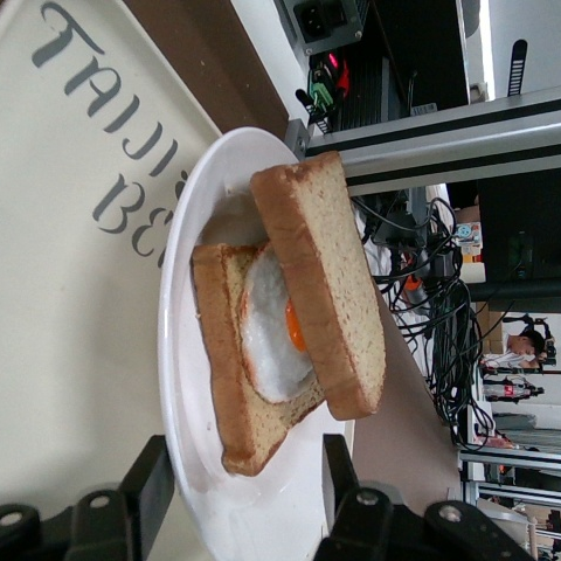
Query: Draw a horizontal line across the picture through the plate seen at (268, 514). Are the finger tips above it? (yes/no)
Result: Yes.
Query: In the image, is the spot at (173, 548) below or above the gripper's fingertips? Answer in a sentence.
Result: In the image, the spot at (173, 548) is below the gripper's fingertips.
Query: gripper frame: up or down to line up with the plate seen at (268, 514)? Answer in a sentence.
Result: The gripper should go down.
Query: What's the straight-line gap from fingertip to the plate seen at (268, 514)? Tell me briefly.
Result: 7.8 centimetres from the fingertips.
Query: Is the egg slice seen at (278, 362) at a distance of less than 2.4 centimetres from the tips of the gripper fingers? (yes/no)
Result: no
